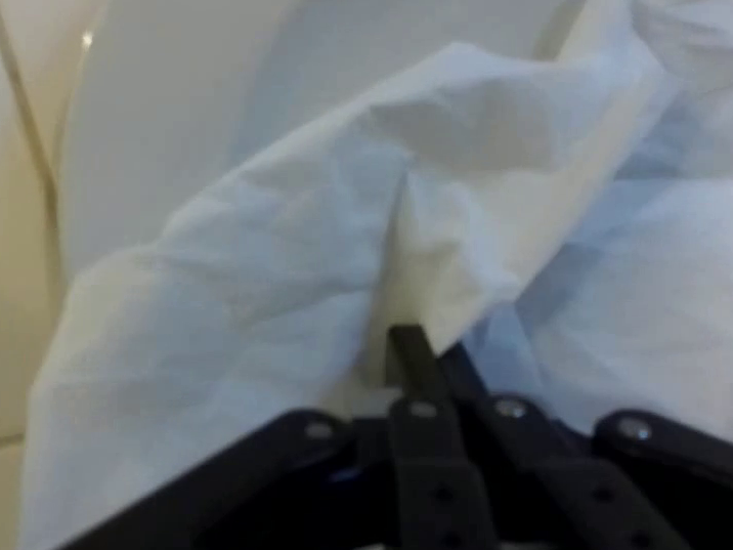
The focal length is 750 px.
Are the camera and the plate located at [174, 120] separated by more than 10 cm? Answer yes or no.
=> yes
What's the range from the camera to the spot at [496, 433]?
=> 0.123 m
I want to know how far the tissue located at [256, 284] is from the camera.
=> 0.167 m
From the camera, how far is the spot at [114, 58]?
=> 0.152 m
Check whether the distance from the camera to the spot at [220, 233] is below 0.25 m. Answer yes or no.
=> yes
